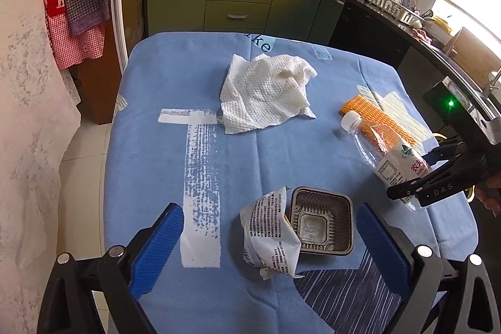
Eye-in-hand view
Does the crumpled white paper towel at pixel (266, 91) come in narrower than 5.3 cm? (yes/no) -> No.
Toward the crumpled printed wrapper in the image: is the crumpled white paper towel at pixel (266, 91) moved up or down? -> Down.
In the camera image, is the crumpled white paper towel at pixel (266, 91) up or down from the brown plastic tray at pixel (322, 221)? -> Up.
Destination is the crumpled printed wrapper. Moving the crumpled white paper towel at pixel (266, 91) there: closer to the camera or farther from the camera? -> Closer.
